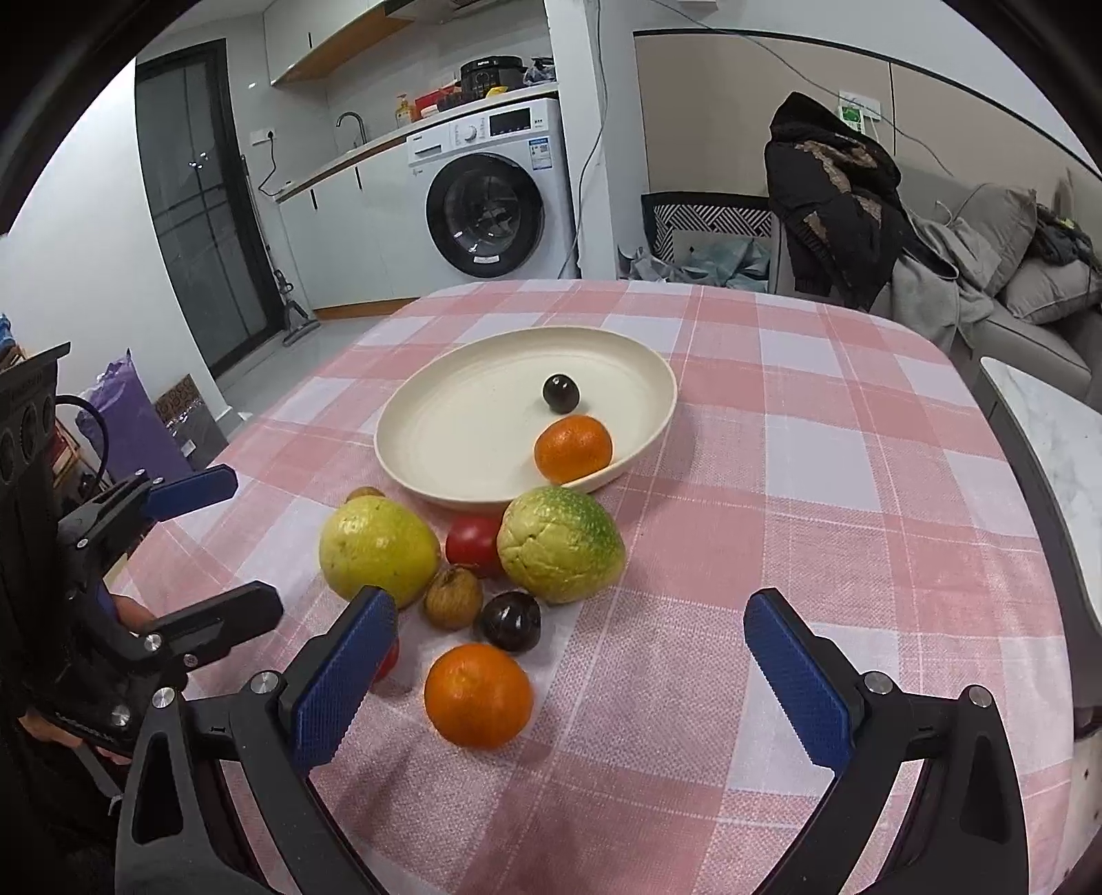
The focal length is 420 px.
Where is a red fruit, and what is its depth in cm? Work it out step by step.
Location: (472, 535)
Edge pixels: (473, 516), (473, 572)
Size in the image = 572 - 516 = 56 px
Actual size: about 2.6 cm
Distance from the camera = focal length * actual size / size in the image = 420 * 2.6 / 56 = 19.5 cm
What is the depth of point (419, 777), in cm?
12.6
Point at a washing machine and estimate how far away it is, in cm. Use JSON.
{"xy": [468, 197], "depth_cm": 131.0}
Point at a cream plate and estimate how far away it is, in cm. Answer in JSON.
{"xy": [461, 427], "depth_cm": 28.4}
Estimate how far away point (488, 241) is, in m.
1.361
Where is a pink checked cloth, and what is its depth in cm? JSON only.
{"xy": [828, 464], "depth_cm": 22.1}
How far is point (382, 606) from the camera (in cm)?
10.3
